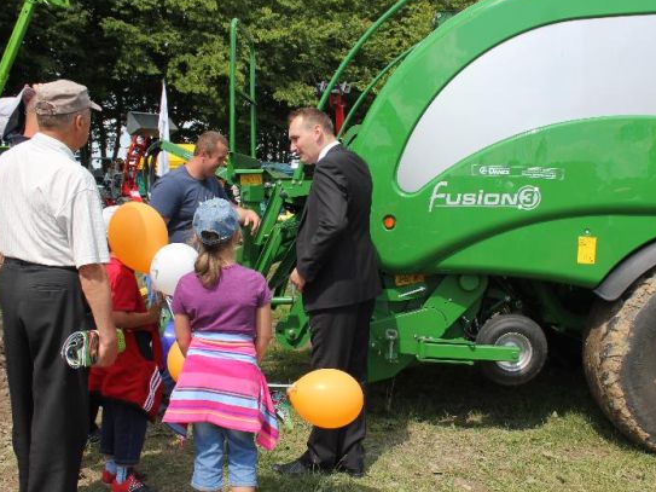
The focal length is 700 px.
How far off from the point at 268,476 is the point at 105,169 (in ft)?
83.8

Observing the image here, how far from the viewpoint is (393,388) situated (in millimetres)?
5079

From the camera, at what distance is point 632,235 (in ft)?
12.5

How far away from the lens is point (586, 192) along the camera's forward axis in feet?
12.4

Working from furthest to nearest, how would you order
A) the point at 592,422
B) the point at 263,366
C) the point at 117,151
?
the point at 117,151 → the point at 263,366 → the point at 592,422

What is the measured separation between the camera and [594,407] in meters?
4.70

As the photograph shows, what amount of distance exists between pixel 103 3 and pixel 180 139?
6.13 metres

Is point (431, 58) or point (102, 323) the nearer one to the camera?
point (102, 323)

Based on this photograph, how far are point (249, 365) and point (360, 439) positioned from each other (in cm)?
110

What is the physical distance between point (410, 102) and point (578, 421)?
231 centimetres

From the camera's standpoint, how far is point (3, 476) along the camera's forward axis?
152 inches

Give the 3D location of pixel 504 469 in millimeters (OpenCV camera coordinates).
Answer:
(983, 1245, 3843)

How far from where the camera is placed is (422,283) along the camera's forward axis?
422 centimetres

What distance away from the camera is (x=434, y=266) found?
159 inches

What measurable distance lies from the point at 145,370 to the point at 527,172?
2271 millimetres

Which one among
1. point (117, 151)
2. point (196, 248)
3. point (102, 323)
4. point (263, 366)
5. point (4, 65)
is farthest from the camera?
point (117, 151)

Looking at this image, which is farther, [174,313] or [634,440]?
[634,440]

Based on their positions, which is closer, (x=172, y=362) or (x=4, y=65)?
(x=172, y=362)

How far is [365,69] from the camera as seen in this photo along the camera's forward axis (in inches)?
1050

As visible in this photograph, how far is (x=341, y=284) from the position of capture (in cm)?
368

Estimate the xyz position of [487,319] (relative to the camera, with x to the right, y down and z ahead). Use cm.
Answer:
(100, 46, 434)

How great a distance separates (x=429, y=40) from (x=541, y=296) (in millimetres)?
1693

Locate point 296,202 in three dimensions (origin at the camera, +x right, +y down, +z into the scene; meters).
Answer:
(-0.20, -0.28, 4.54)
